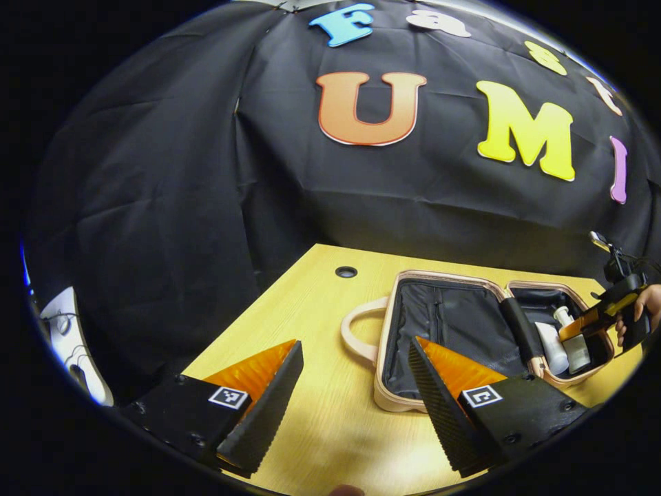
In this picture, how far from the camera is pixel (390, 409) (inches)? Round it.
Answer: Roughly 6 in
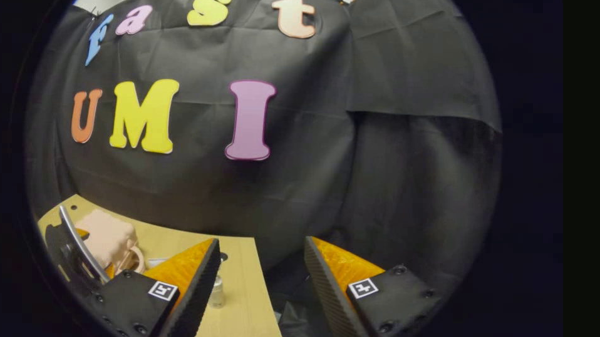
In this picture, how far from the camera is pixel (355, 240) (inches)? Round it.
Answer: Roughly 33 in
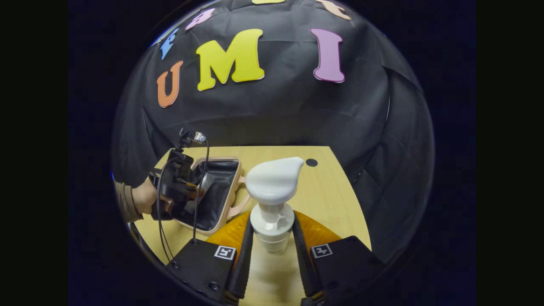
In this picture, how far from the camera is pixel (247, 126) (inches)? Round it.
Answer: Roughly 27 in
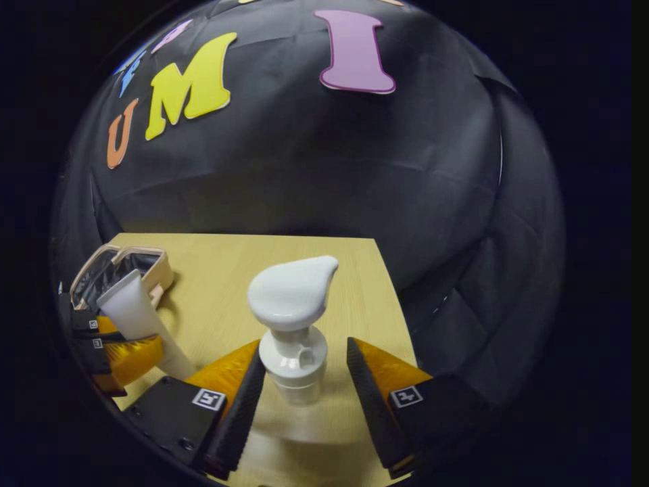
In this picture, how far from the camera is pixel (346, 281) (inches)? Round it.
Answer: Roughly 17 in
